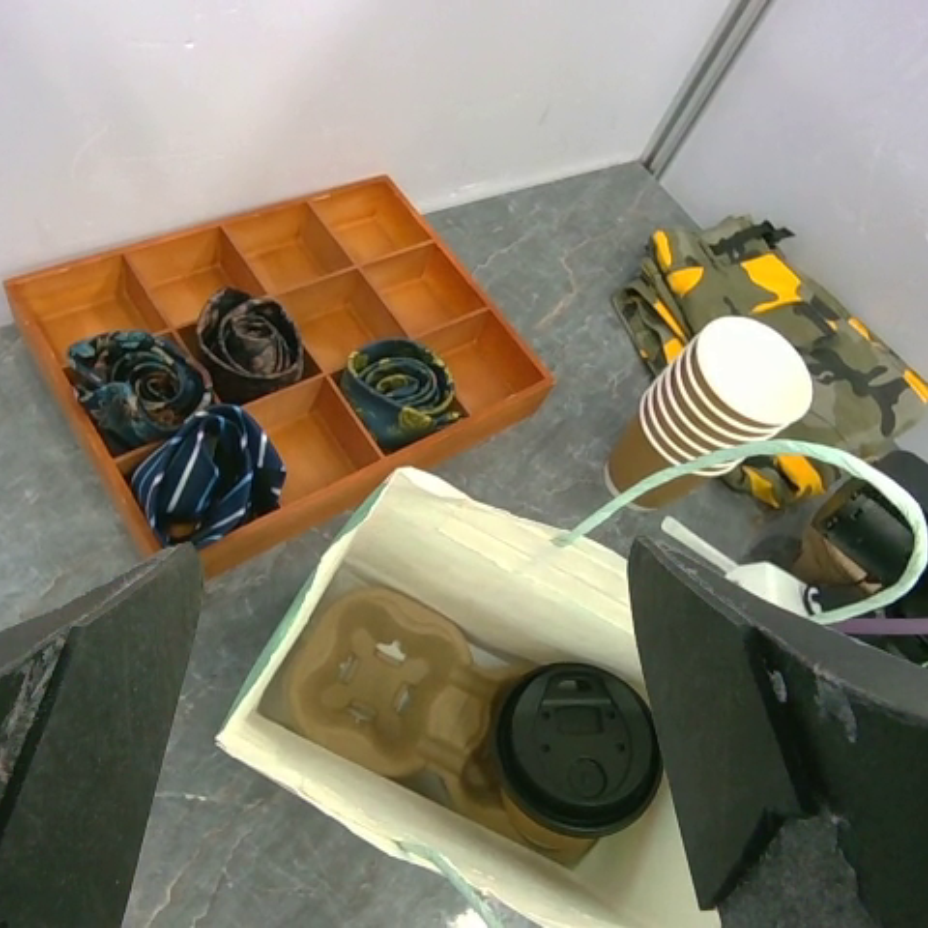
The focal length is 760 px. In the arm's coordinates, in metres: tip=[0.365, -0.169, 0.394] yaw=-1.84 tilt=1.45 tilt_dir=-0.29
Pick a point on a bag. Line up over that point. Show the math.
Bag: pixel (528, 598)
Where the gripper would land: (279, 824)
Offset right in the picture ≈ 0.092 m
Offset up in the picture ≈ 0.073 m
Picture right, in the arm's axes = (cos(yaw), sin(yaw)) = (cos(-1.84), sin(-1.84)) = (-0.266, -0.964)
Picture up, in the arm's axes = (-sin(yaw), cos(yaw)) = (0.964, -0.266)
Move = offset right × picture right + offset up × picture up = 0.092 × (-0.266, -0.964) + 0.073 × (0.964, -0.266) = (0.046, -0.108) m
Goal = tip + move = (0.365, -0.169) + (0.046, -0.108) = (0.411, -0.277) m
Length of the move = √(0.046² + (-0.108)²) = 0.117 m
Lined up before moving (within 0.02 m)? 0.117 ≥ 0.02, so no
